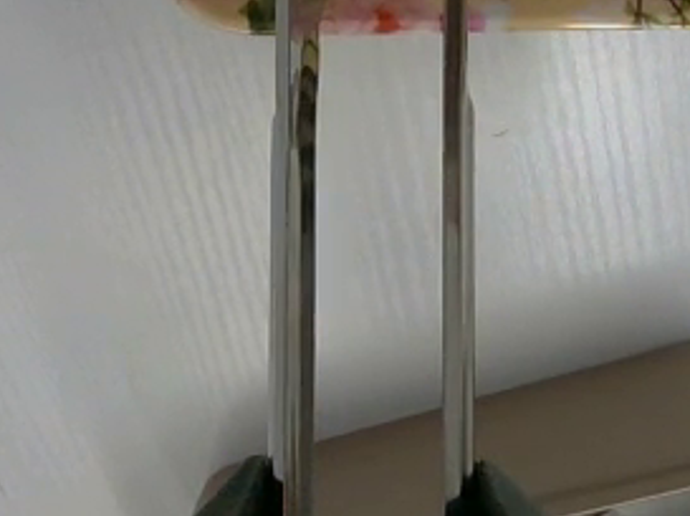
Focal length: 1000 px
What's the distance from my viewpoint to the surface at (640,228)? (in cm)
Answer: 26.2cm.
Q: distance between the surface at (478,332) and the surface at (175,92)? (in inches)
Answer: 4.1in.
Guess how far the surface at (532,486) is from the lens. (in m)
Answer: 0.246m.
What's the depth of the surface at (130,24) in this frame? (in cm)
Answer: 25.8cm.
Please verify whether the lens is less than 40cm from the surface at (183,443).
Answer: Yes.
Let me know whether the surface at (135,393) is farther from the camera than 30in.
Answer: No.
